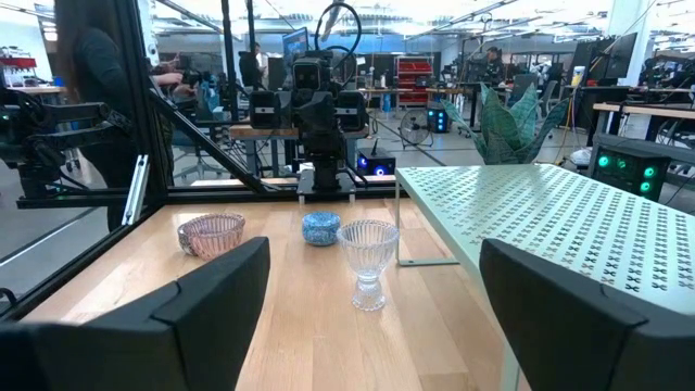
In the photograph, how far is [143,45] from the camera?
0.66 metres

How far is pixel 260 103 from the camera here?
1.944 feet

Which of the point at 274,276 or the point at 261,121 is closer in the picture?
the point at 274,276

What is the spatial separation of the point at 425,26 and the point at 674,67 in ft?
8.49

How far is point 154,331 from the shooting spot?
0.180 feet

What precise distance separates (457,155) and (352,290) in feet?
14.27

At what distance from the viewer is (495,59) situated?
4.42m

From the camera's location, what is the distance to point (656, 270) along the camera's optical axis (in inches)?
8.31

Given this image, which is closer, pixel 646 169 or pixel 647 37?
pixel 646 169

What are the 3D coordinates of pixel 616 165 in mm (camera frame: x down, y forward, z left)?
(-263, 3201, -2485)

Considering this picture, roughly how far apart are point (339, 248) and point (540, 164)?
31.2 centimetres

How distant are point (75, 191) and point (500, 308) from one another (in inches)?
35.67

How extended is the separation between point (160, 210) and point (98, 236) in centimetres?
12.6

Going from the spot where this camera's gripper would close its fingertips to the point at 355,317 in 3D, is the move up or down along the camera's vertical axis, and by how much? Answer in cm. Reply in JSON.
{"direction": "down", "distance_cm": 11.7}

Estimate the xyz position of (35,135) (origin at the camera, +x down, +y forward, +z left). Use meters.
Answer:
(-0.114, 0.674, 0.600)

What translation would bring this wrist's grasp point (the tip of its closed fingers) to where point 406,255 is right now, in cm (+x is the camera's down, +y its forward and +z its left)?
(7.3, 41.4, -8.0)

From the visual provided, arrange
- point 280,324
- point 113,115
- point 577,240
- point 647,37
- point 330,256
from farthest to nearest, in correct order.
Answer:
point 647,37 → point 113,115 → point 330,256 → point 280,324 → point 577,240

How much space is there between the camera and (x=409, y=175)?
0.44 m

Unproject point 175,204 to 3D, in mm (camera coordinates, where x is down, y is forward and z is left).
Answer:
(22, 740, 360)

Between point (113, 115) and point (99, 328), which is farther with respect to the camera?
point (113, 115)

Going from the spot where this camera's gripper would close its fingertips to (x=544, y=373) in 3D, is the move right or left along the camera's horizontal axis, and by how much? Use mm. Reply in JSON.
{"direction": "right", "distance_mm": 34}

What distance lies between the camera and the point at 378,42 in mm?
4463

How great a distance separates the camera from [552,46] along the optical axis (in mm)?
4343

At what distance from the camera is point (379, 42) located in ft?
14.65

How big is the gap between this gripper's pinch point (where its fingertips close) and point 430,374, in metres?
0.25

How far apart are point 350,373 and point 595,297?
0.28 meters

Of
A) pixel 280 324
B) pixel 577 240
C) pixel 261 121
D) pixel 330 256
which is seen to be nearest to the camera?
pixel 577 240
